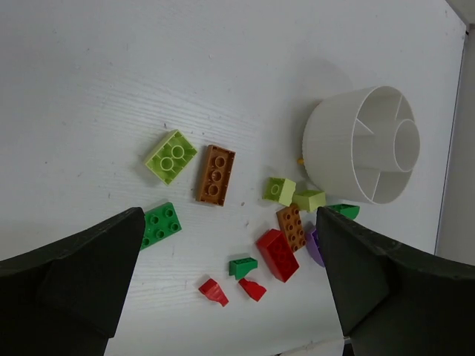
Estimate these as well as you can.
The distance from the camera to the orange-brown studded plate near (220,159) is 32.8 cm.
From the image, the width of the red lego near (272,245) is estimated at 3.7 cm.
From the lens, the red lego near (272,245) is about 36.6 cm away.
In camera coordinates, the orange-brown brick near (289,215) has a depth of 38.6 cm.
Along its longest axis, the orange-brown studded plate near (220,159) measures 6.3 cm.
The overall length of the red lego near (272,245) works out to 6.9 cm.
